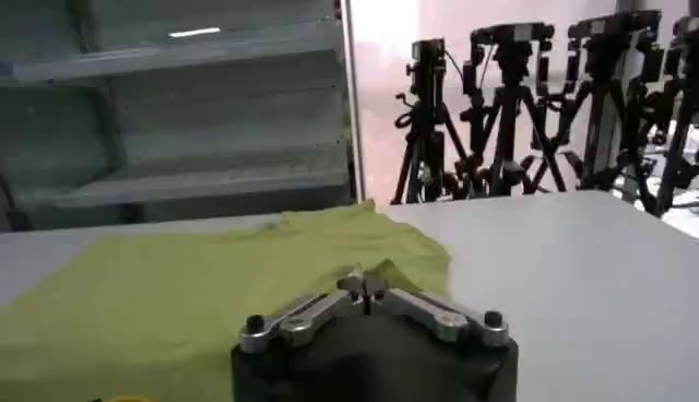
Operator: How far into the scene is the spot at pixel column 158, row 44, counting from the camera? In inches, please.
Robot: 50.2in
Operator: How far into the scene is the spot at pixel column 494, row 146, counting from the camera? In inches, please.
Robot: 45.1in
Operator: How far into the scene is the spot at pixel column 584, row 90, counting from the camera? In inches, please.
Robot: 44.1in
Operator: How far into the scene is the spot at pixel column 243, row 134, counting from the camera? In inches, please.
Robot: 53.4in
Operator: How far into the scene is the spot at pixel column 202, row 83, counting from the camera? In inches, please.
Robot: 51.1in
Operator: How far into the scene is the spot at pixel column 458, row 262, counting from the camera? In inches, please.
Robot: 16.3in
